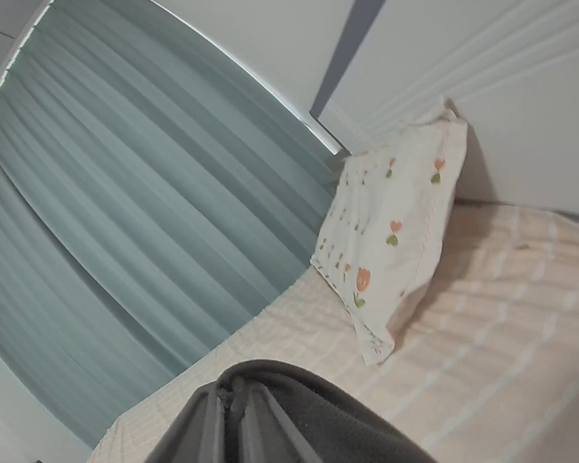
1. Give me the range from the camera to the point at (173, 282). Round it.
145 centimeters.
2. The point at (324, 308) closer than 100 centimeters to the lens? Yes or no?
Yes.
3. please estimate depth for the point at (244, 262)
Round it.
147 centimeters.
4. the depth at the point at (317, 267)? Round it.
102 centimeters.
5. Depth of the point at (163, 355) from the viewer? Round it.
151 centimeters.
